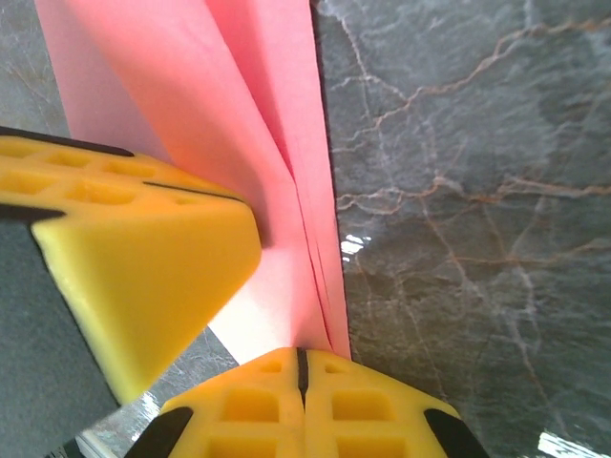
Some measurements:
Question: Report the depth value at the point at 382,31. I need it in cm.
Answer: 5.6 centimeters

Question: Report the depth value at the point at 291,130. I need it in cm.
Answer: 7.0 centimeters

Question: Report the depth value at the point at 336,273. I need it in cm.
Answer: 7.7 centimeters

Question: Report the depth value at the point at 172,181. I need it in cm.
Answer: 8.2 centimeters

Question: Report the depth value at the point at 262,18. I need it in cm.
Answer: 6.5 centimeters

